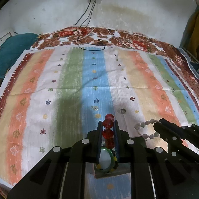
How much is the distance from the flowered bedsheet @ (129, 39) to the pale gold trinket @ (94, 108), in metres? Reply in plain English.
My estimate is 0.730 m.
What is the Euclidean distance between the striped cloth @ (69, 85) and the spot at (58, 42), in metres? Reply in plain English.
Just about 0.501 m.
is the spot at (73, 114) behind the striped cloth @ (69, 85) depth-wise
No
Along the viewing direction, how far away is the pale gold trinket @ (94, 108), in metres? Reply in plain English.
It's 0.326 m away.
